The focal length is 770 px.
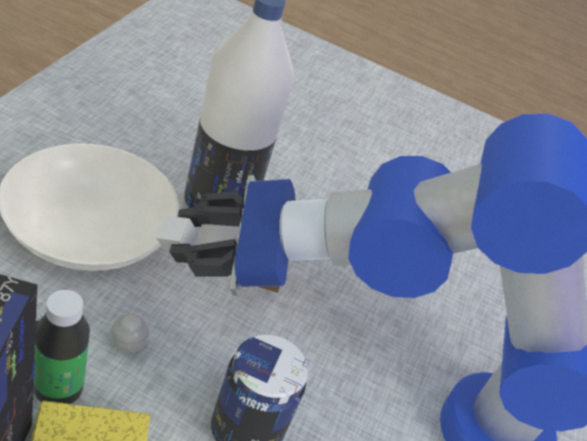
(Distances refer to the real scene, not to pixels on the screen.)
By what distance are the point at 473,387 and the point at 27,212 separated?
53.2 centimetres

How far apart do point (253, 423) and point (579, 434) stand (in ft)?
1.316

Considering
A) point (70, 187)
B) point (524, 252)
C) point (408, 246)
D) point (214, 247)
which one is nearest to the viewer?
point (524, 252)

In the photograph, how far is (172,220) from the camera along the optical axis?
2.513 ft

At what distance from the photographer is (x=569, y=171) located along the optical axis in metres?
0.582

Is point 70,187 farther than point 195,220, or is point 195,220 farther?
point 70,187

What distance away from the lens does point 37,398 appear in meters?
0.729

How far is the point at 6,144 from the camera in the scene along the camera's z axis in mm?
968

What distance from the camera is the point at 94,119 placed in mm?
1047

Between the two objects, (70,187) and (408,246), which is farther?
(70,187)

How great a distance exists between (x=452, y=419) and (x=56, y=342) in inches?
15.87

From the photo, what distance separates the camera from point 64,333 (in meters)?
0.664

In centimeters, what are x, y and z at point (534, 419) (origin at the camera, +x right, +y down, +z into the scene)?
(22.7, 18.8, 72.4)

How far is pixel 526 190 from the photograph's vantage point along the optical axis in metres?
0.573

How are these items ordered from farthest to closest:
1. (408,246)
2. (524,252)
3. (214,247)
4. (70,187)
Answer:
1. (70,187)
2. (214,247)
3. (408,246)
4. (524,252)

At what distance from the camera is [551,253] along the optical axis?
0.602 metres

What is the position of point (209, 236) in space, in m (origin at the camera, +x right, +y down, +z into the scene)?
(-0.100, 0.020, 0.916)

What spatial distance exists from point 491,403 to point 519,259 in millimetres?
220

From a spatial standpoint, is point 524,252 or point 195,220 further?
point 195,220

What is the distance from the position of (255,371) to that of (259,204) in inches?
6.44

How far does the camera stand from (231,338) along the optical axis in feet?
2.748

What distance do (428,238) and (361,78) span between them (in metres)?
0.696

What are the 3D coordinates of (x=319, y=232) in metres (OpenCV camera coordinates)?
(0.024, 0.011, 0.706)
